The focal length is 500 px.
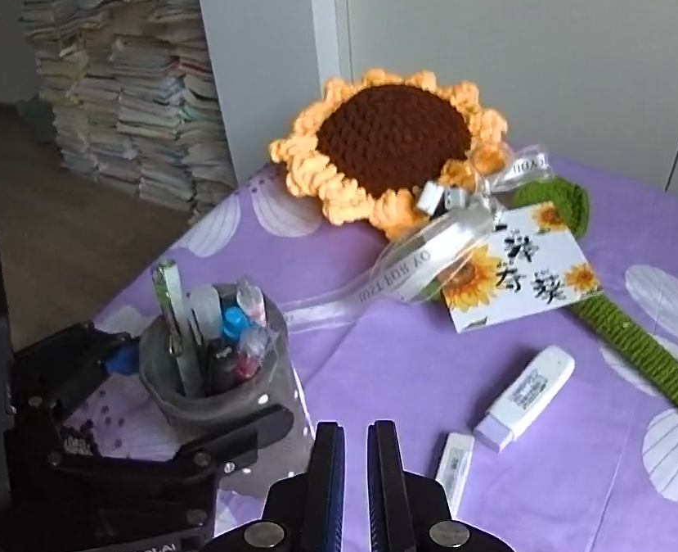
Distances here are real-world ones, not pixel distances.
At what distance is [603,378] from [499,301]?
3.51 inches

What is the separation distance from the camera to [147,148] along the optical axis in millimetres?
1269

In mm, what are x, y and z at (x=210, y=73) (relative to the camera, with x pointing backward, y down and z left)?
(-996, -435, 276)

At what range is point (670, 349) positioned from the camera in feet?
0.996

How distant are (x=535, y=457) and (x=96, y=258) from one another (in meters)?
1.259

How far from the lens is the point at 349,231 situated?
16.59 inches

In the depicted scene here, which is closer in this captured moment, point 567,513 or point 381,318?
point 567,513

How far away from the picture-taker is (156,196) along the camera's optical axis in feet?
4.564

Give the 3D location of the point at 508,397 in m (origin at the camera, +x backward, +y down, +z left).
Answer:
(-0.277, 0.070, -0.099)

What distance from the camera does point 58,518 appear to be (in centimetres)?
14.4

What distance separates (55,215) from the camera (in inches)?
56.27

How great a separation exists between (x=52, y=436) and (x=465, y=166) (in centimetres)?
33.2

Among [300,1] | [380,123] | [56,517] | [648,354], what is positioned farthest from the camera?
[300,1]

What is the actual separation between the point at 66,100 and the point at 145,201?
0.441m

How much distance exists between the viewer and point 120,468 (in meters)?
0.170

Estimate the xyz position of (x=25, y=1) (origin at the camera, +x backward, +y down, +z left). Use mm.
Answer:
(-1128, -831, 936)

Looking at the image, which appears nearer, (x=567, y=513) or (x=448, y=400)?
(x=567, y=513)

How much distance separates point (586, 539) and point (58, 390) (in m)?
0.280

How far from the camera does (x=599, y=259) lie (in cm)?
37.5

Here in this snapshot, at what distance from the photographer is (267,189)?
1.552 ft

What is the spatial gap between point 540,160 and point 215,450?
32.8cm

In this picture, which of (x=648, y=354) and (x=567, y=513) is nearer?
(x=567, y=513)

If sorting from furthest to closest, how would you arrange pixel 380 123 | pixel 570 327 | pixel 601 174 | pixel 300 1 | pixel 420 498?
pixel 300 1 → pixel 601 174 → pixel 380 123 → pixel 570 327 → pixel 420 498
